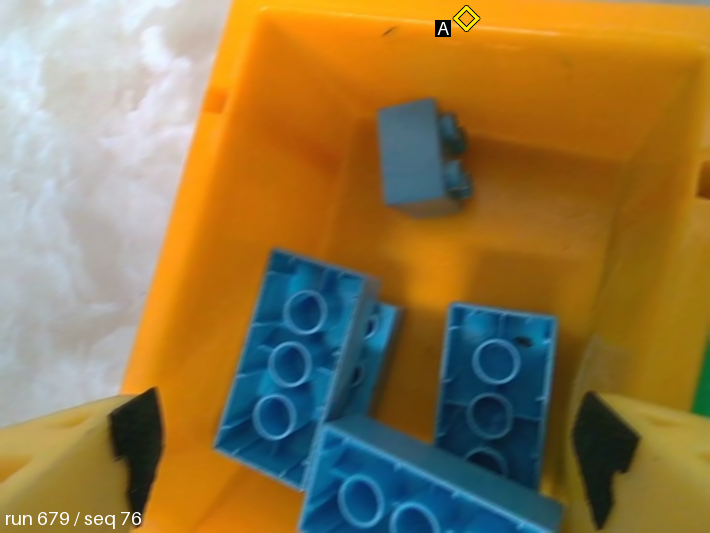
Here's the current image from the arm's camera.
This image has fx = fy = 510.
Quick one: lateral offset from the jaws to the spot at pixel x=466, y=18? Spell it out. One inch right.
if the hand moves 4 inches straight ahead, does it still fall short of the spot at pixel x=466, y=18 No.
